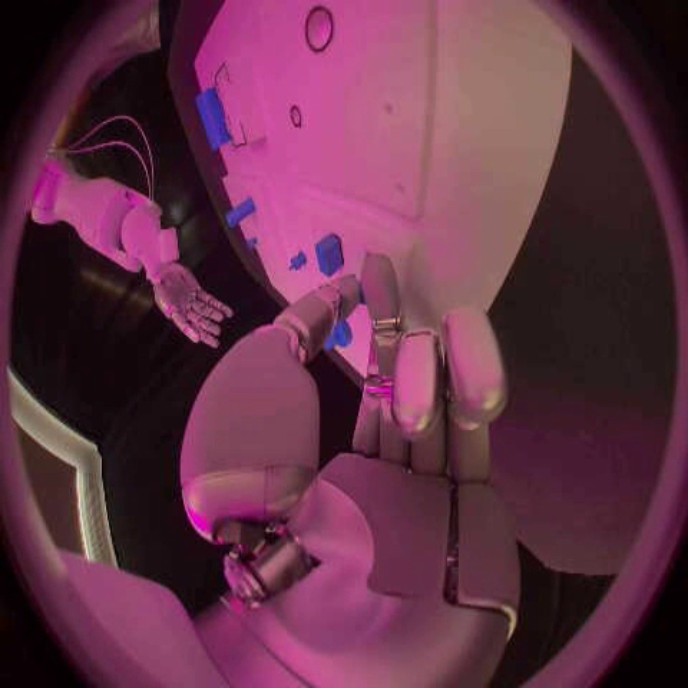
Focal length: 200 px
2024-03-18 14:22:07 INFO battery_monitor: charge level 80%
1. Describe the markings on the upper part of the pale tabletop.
It has dark ring-shaped outlines, one larger than the other.
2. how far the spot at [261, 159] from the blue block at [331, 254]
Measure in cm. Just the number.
12.2
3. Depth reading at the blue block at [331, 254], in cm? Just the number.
13.8
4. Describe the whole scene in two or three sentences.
A robotic hand fills the foreground, reaching toward a pale table with several small blue objects along its edge. A second robotic arm and hand is visible on the left against a dark background. The view is circular with dark corners, and everything has a strong pink tint.
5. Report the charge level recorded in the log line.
The recorded charge level is 80%.
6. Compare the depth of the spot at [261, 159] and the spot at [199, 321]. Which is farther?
spot at [199, 321]
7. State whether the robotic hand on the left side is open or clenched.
Open, fingers extended
